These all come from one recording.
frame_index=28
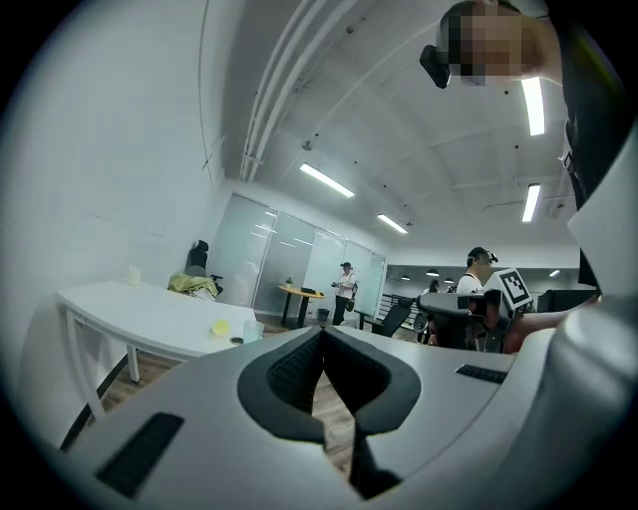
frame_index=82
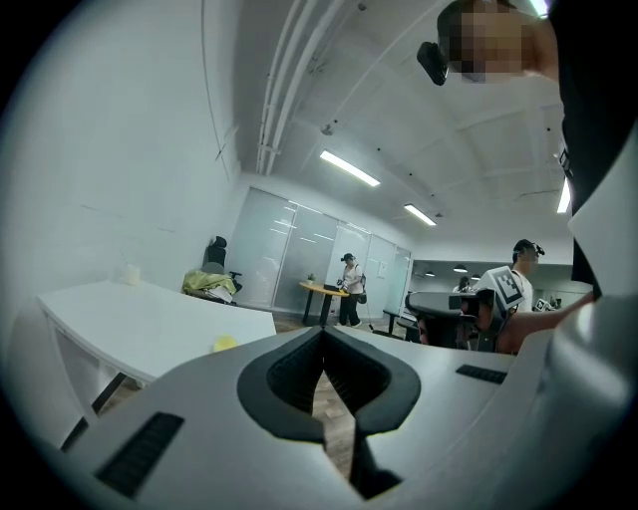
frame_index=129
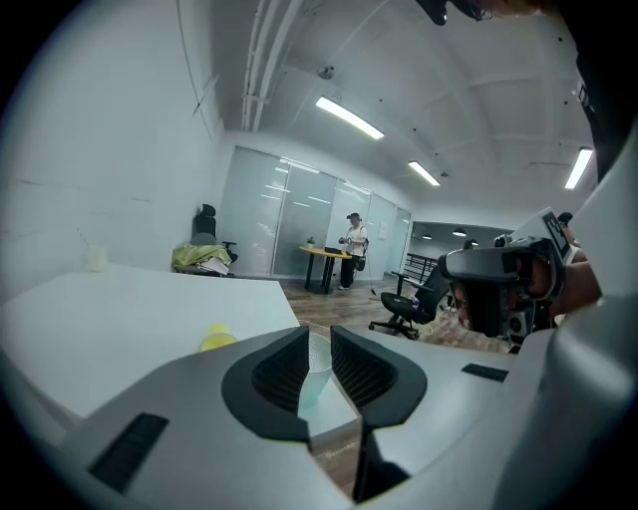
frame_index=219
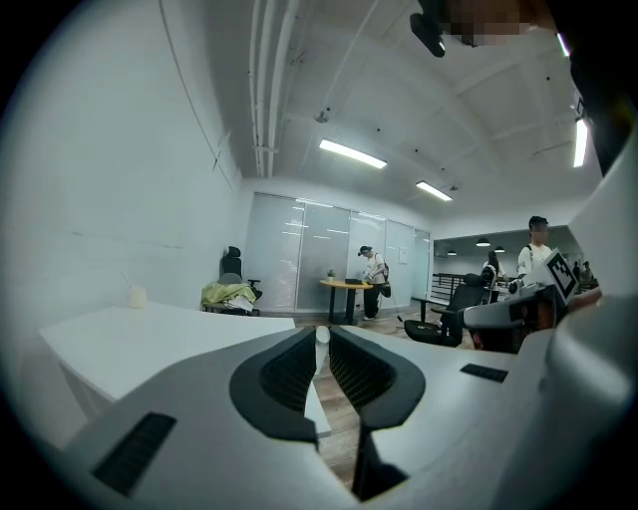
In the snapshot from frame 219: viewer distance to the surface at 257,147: 1.75 m
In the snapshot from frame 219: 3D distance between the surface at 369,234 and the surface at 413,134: 2.22 m
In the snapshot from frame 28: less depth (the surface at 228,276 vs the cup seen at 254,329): the cup seen at 254,329
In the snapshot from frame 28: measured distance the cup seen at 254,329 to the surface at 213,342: 0.16 m
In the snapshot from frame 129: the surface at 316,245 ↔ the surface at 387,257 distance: 2.25 m
